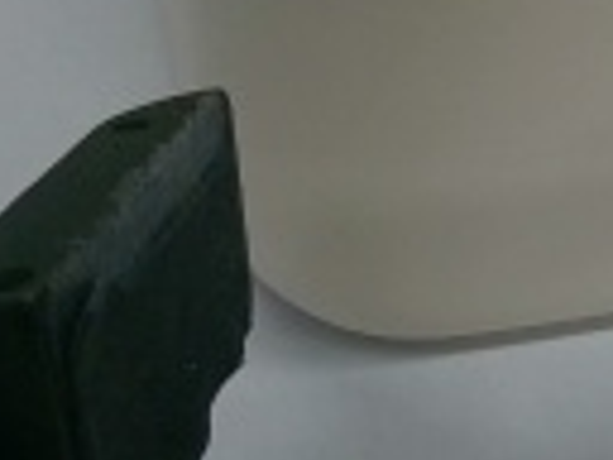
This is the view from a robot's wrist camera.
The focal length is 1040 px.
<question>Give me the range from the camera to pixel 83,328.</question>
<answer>78 mm</answer>
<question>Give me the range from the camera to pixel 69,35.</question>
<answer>213 mm</answer>
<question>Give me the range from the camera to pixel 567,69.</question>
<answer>112 mm</answer>
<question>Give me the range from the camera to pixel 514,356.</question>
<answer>170 mm</answer>
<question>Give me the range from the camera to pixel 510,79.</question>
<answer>113 mm</answer>
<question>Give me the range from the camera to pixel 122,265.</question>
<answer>83 mm</answer>
